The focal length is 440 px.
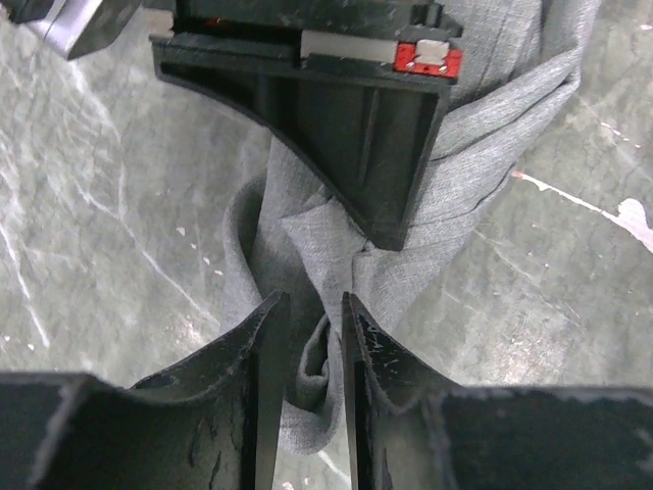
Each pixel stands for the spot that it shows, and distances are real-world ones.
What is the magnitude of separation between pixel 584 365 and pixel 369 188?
0.132 metres

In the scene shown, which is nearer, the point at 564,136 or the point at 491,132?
the point at 491,132

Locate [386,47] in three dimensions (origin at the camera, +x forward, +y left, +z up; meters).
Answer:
(0.131, -0.018, 0.059)

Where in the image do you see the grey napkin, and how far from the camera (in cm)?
(503, 112), 17.3 cm

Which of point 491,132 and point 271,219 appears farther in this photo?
point 271,219

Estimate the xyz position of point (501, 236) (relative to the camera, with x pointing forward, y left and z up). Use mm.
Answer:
(209, -84, 4)

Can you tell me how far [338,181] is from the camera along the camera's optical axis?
0.593ft

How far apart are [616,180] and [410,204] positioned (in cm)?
10.1

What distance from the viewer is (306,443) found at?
17.7 cm

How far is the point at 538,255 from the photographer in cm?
20.6

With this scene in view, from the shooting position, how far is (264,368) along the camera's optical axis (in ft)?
0.339

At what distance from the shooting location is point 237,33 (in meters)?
0.140

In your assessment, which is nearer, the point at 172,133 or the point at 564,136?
the point at 564,136

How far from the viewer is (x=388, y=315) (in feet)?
0.685

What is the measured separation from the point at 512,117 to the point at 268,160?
0.356 ft

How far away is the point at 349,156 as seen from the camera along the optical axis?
17.3 cm

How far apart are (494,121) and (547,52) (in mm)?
39

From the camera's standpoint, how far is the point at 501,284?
0.685 feet
